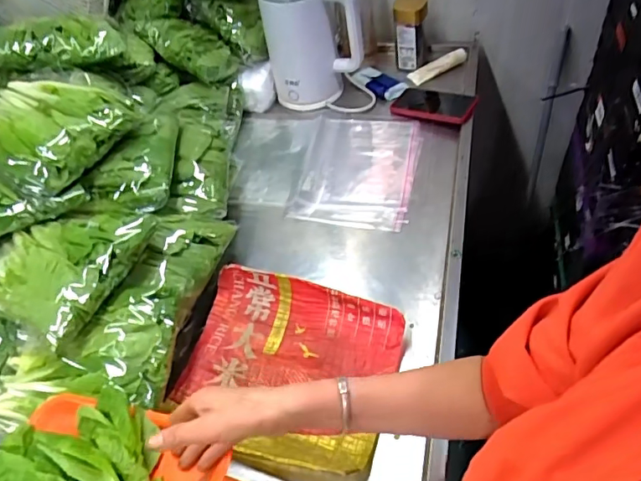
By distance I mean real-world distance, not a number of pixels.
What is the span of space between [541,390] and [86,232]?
55.2 centimetres

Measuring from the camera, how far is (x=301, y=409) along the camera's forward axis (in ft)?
1.415

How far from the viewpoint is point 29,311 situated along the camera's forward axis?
60.0 centimetres

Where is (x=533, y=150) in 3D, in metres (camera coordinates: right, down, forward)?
(0.531, -0.224, 1.229)

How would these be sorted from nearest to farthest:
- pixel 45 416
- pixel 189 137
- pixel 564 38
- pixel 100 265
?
pixel 45 416
pixel 100 265
pixel 189 137
pixel 564 38

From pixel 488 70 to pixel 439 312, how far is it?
2.162 feet

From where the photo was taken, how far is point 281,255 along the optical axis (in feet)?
2.666

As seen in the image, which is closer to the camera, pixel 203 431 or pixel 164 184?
pixel 203 431

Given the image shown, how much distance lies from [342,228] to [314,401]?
0.422 meters

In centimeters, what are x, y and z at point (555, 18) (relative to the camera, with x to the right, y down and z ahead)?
(50.8, -48.0, 106.1)

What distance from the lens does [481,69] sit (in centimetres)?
107.4

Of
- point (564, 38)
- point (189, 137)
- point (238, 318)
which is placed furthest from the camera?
point (564, 38)

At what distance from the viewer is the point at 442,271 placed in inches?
29.22

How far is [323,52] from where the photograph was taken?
984mm

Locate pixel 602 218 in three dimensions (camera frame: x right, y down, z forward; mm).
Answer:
(525, -41, 914)

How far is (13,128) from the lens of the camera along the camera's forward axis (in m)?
0.681

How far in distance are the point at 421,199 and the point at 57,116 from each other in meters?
0.553

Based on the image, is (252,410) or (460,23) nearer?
(252,410)

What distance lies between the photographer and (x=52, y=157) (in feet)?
2.229

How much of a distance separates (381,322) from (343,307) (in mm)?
55

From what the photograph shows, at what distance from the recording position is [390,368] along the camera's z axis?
64.6 cm

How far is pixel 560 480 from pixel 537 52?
106.2 cm

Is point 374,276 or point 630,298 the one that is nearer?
point 630,298
